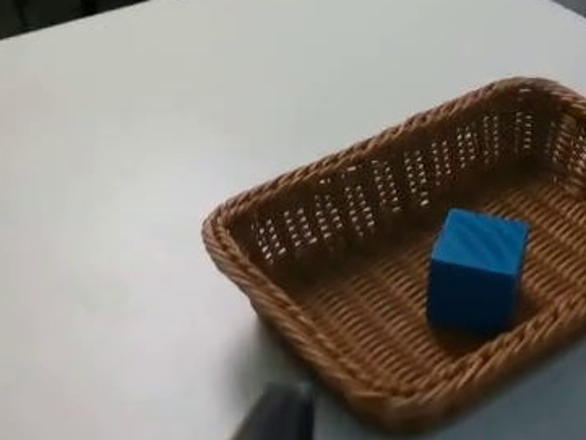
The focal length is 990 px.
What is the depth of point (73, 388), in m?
0.561
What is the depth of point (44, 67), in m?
0.847
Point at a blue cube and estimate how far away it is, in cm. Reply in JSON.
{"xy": [476, 268], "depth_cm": 55.9}
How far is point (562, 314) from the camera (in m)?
0.531
